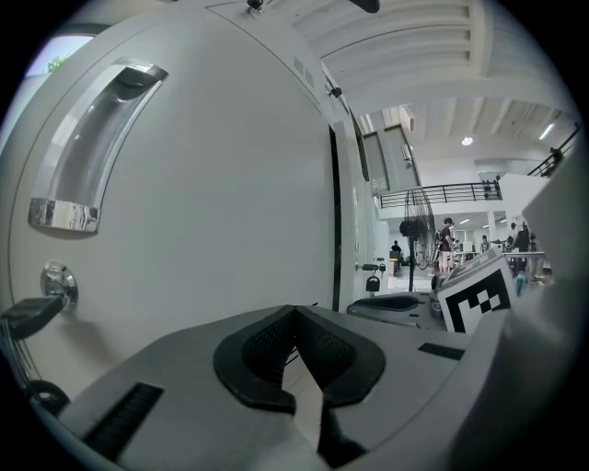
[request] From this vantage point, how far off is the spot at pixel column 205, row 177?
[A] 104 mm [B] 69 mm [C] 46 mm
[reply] B
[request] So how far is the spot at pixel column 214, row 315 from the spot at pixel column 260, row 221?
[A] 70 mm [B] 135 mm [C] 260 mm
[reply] A
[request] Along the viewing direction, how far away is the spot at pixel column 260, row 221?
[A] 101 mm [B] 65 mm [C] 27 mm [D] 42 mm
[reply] A
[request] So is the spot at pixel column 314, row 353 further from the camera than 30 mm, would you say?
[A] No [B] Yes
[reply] B
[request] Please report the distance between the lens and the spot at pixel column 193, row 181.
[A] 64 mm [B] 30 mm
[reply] A
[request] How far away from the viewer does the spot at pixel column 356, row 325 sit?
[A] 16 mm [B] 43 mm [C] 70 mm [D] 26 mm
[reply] C
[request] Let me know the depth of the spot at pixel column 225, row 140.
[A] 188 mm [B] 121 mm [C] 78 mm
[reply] C
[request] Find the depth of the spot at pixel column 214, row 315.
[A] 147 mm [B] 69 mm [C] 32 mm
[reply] B
